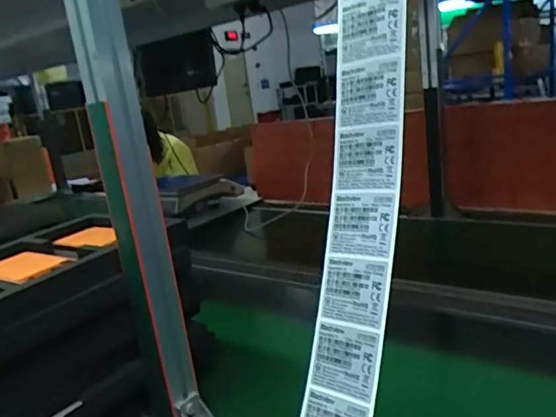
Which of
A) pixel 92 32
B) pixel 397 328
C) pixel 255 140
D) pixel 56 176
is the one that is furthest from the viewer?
pixel 56 176

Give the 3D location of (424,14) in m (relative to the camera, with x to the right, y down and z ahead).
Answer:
(0.347, -0.457, 1.172)

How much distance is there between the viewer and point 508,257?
1.313 m

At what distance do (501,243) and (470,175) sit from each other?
200 millimetres

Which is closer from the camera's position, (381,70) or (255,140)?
(381,70)

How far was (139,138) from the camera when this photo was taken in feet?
1.840

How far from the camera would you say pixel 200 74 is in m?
1.709

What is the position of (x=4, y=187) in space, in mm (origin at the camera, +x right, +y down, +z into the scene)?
(-1284, -98, 2329)

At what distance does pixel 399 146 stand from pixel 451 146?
3.571 ft

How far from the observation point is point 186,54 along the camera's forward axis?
1.632 metres

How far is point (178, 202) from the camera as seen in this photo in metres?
1.568

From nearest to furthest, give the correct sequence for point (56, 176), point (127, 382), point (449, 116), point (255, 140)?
point (127, 382), point (449, 116), point (255, 140), point (56, 176)

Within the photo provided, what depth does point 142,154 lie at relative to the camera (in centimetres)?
56.4

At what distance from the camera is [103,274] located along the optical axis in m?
0.580

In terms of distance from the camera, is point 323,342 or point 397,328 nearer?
point 323,342

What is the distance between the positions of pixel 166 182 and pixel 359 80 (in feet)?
7.174

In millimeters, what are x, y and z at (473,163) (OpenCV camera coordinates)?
(506, -115, 1285)

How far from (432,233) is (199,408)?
889 mm

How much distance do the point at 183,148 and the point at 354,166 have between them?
7.207ft

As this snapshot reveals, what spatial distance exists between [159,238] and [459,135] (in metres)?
0.938

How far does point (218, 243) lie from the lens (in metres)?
1.516

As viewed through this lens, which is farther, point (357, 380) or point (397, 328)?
point (397, 328)

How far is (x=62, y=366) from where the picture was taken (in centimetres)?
54.9
